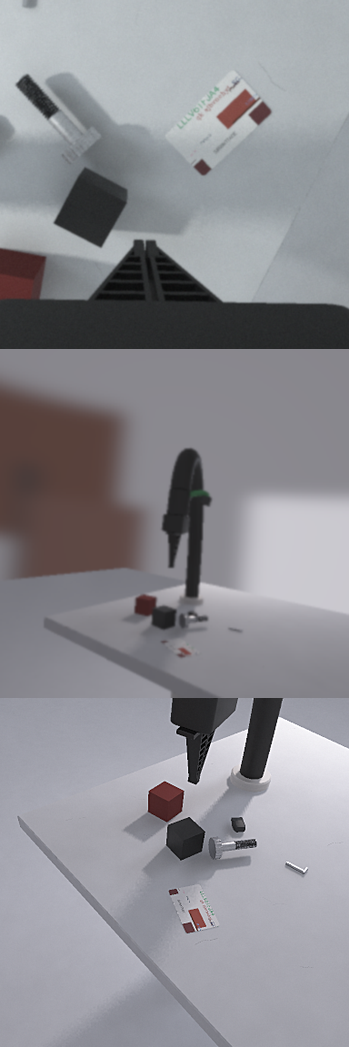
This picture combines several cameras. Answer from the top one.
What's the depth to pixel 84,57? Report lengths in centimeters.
It's about 30.6 centimeters away.

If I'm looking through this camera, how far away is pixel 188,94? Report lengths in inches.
12.8 inches or so.

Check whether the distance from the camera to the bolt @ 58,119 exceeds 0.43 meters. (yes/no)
no

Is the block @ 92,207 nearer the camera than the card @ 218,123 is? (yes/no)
yes

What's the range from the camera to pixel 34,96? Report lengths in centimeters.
Depth: 28.2 centimeters.

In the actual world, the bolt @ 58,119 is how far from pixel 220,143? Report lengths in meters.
~0.150 meters

